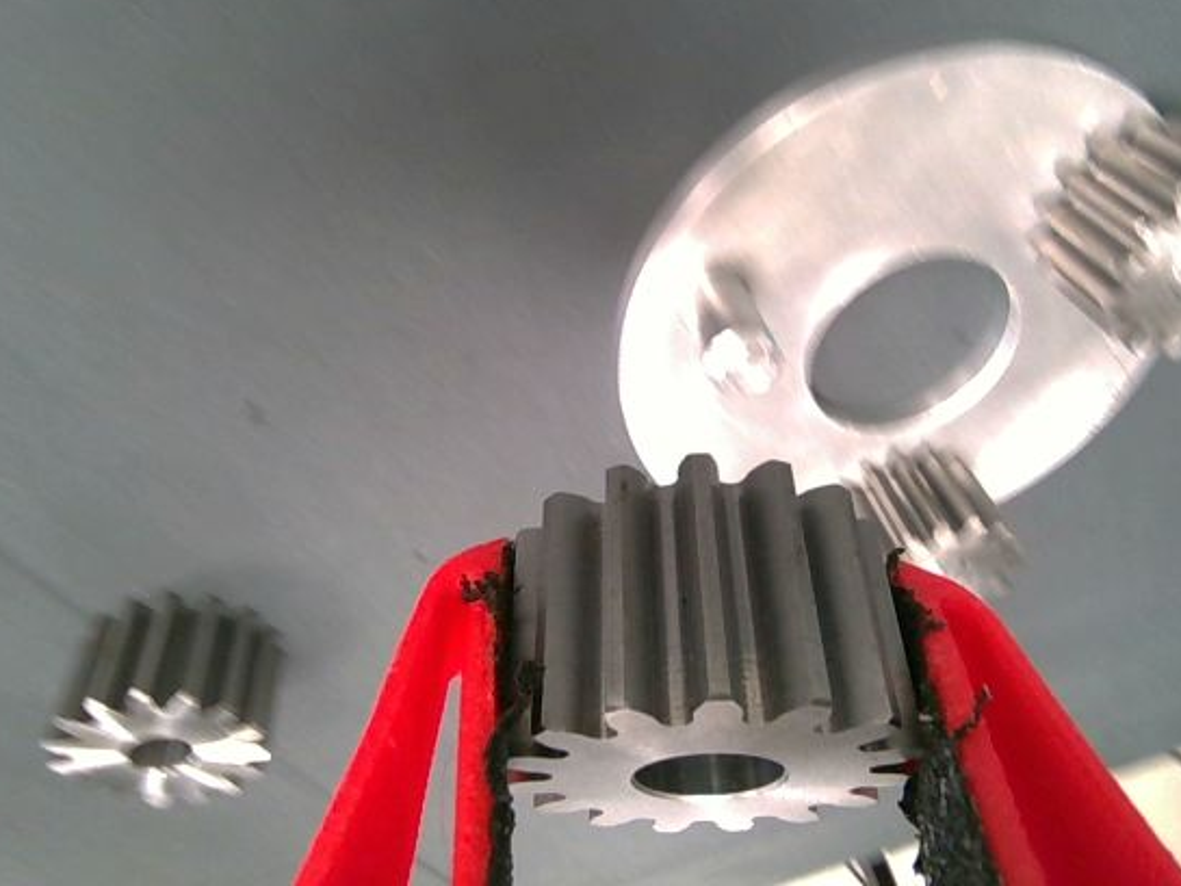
To push the small gear at (709, 627) toward the smaller gear at (163, 713), should I put my hand on the right or left side of the small gear at (709, 627), as seen from the camera? Answer: right
If the arm was aimed at the small gear at (709, 627) but stopped at the smaller gear at (163, 713), on which side of its target did it miss, right or left? Answer: left
